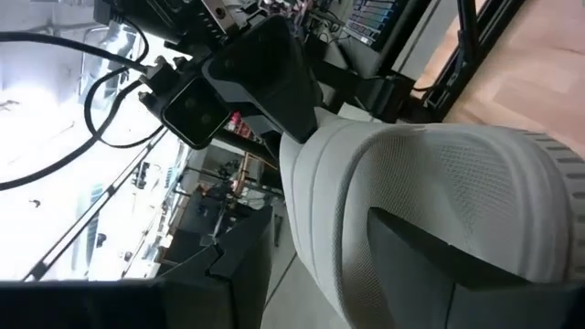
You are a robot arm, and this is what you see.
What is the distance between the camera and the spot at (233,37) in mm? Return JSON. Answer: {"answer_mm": 165}
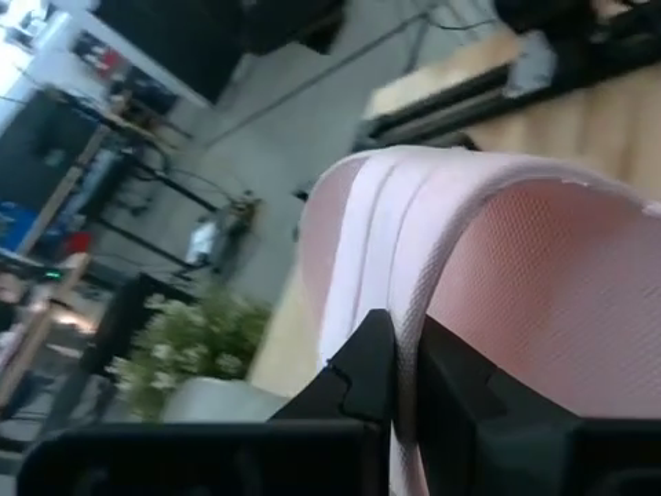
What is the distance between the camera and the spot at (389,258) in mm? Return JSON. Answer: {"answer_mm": 106}
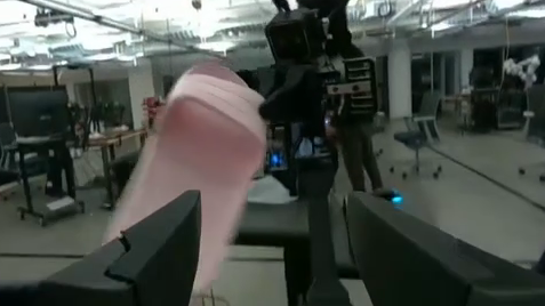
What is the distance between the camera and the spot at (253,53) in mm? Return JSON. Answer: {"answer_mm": 4580}
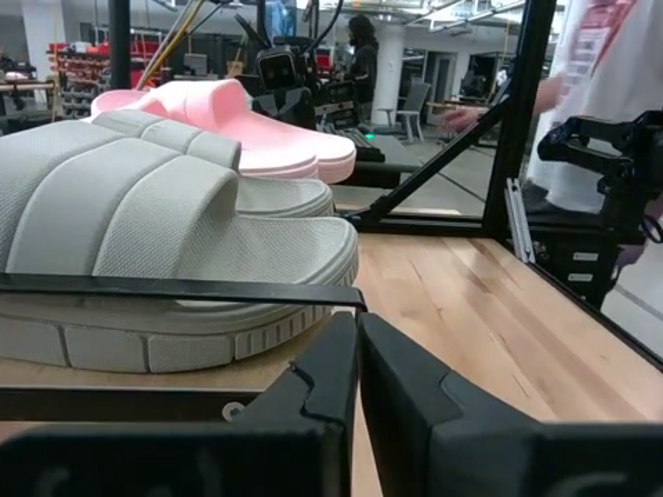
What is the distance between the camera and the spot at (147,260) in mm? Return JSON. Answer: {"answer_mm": 134}
